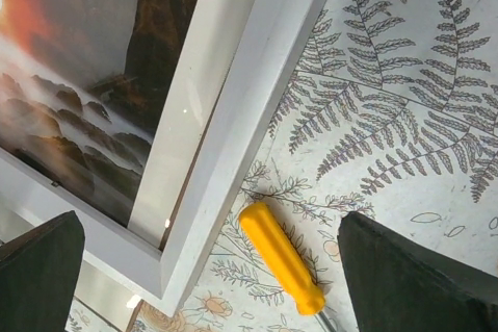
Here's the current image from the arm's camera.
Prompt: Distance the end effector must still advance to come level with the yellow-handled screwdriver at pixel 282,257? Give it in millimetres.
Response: 30 mm

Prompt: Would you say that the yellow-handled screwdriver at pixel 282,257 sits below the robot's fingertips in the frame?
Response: yes

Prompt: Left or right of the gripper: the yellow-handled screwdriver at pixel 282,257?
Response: right

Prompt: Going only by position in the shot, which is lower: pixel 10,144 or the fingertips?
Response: the fingertips

